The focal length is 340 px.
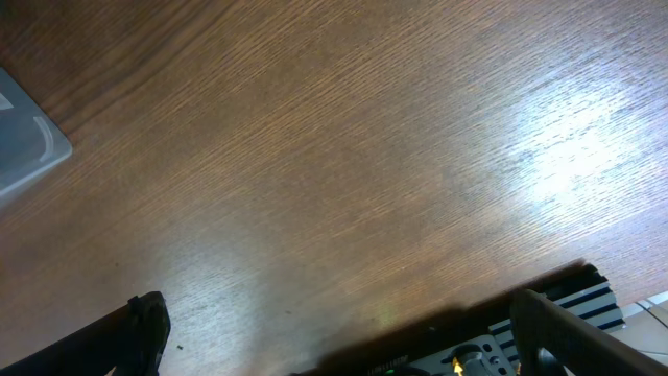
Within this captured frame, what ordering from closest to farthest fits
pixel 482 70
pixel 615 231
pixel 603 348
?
1. pixel 603 348
2. pixel 482 70
3. pixel 615 231

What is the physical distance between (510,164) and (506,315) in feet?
0.46

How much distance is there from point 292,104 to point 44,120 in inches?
7.20

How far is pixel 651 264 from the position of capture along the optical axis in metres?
0.28

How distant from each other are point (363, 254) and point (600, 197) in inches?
7.51

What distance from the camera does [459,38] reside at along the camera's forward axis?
0.720 ft

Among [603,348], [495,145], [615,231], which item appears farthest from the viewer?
[615,231]

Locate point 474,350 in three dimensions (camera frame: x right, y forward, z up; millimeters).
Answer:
(128, 299, -146)

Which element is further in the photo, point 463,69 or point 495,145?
point 495,145

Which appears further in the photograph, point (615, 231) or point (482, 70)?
point (615, 231)

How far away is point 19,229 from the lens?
1.004ft

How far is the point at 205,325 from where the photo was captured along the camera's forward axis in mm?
343

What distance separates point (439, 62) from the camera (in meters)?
0.23

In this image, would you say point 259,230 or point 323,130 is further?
point 259,230

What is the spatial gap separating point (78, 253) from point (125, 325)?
0.30m

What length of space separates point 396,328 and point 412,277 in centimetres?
6.4

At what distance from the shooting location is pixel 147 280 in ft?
1.06

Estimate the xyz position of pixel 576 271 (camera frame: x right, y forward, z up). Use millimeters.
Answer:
(212, 289, -73)

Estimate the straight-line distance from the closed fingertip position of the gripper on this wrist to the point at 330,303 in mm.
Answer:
238

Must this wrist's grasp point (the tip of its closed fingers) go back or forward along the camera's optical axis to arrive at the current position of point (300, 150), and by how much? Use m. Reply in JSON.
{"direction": "forward", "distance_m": 0.163}

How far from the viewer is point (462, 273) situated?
0.30 m

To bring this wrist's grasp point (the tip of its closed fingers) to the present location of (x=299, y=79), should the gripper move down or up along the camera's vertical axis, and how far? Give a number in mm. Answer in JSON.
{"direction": "up", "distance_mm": 109}

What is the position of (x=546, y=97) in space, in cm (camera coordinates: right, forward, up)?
(14.9, 23.2, 6.1)

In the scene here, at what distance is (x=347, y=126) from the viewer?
0.815ft

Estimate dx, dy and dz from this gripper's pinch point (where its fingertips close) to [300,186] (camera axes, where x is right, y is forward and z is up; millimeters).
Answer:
(-24, 176, 35)

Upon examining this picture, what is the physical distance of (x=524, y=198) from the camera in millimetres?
264

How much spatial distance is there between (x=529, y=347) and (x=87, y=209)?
1.099 feet
